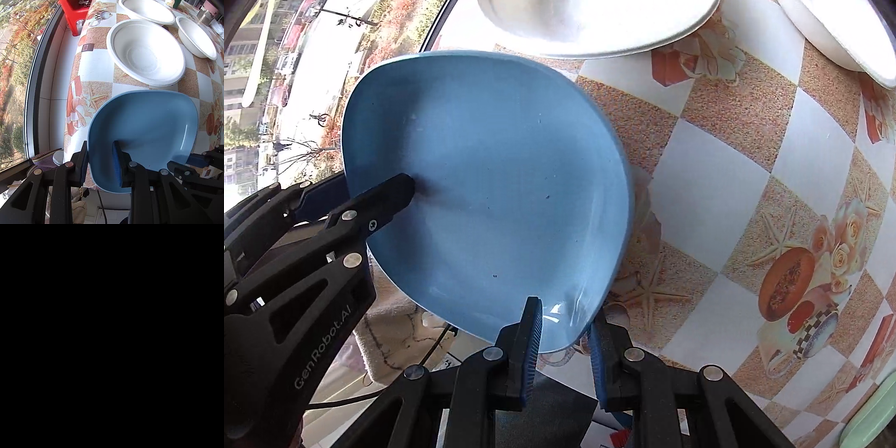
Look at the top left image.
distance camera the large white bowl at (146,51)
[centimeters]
16.1 centimeters.

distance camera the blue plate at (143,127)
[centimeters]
12.0 centimeters.

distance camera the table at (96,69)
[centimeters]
15.8 centimeters.

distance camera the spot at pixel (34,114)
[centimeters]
53.7 centimeters.

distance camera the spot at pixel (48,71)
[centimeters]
64.6 centimeters.

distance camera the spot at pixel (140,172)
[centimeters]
6.7 centimeters.

